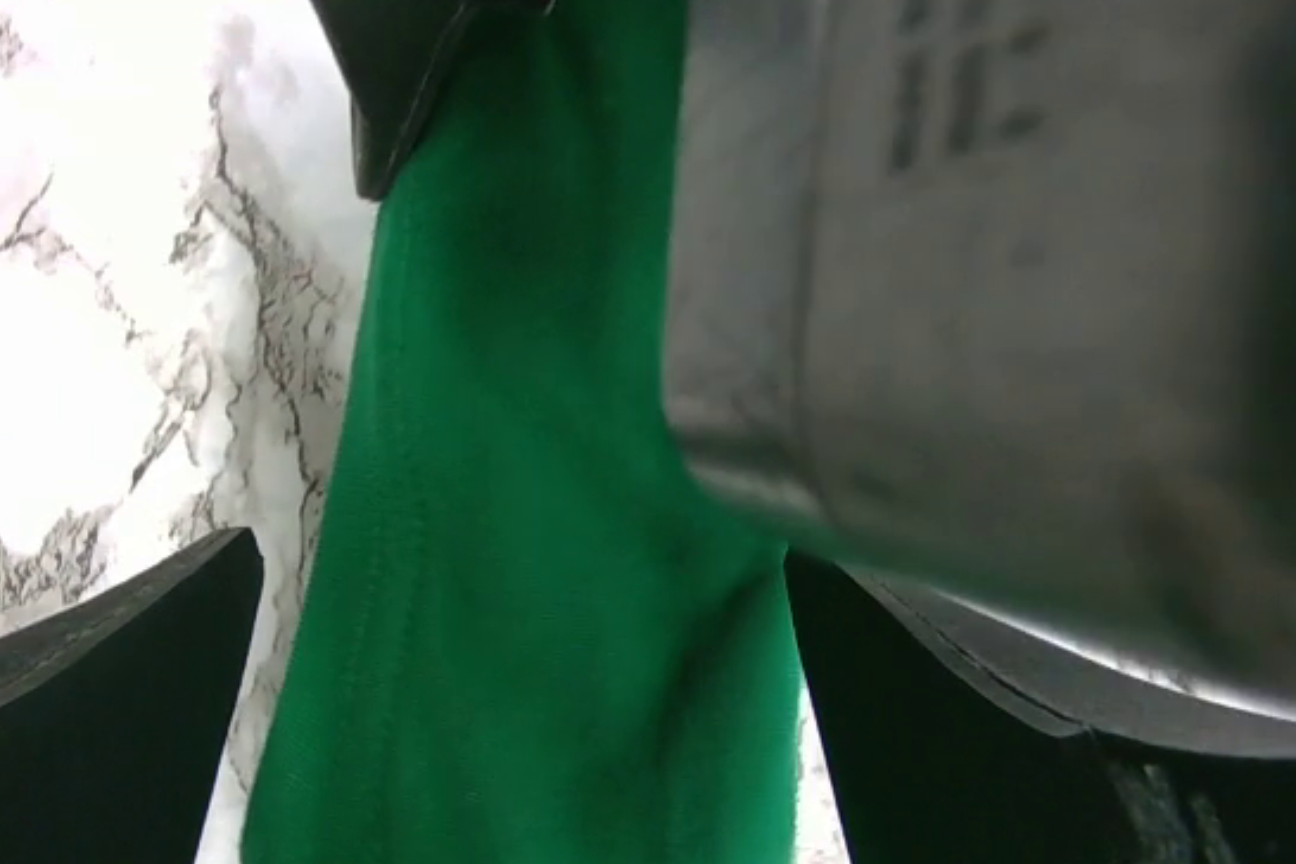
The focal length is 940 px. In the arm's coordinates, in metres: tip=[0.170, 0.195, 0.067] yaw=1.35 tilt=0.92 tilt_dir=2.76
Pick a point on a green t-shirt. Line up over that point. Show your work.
Green t-shirt: pixel (528, 779)
Where the gripper would land: (519, 550)
Error right in the picture ≈ -0.001 m
Error up in the picture ≈ -0.033 m
Picture right, in the arm's axes = (cos(yaw), sin(yaw)) = (cos(1.35), sin(1.35)) = (0.219, 0.976)
Picture up, in the arm's axes = (-sin(yaw), cos(yaw)) = (-0.976, 0.219)
Move = error right * picture right + error up * picture up = -0.001 * (0.219, 0.976) + (-0.033) * (-0.976, 0.219) = (0.032, -0.008) m
Target = tip + move = (0.170, 0.195) + (0.032, -0.008) = (0.202, 0.187) m
Distance to move = sqrt(0.032^2 + (-0.008)^2) = 0.033 m
Already lined up (within 0.02 m)? 0.033 >= 0.02, so no
